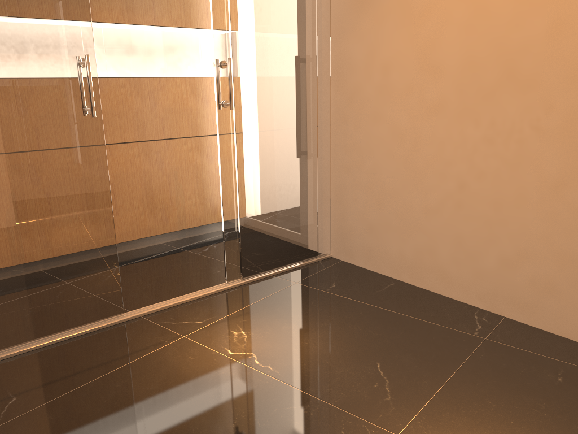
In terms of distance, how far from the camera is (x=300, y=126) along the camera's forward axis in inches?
143

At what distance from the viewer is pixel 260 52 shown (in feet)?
10.8

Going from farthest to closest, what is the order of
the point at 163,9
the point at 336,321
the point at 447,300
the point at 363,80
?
the point at 163,9 → the point at 363,80 → the point at 447,300 → the point at 336,321

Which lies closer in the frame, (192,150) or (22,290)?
(22,290)

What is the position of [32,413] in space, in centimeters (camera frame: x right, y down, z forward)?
(-112, 85, 218)

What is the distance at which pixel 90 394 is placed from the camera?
2303mm

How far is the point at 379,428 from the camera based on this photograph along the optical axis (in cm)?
204

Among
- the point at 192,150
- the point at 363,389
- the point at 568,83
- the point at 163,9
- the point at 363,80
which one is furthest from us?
the point at 192,150

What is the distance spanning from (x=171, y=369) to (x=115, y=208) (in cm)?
203

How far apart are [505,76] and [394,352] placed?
1.61 meters

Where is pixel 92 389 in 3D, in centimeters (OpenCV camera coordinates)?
(-92, 81, 234)

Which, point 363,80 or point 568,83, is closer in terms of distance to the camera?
point 568,83

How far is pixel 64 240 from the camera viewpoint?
275 cm

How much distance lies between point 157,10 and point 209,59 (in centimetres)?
60

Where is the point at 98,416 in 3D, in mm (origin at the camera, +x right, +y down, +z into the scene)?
(-818, 854, 2149)

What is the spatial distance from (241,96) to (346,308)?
152 cm

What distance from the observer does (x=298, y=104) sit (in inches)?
141

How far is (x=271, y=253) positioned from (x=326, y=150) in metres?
0.90

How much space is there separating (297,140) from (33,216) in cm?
182

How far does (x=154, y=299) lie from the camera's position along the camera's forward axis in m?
3.34

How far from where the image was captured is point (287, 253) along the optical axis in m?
3.78

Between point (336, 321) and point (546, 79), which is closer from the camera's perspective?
point (546, 79)

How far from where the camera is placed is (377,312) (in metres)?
3.07
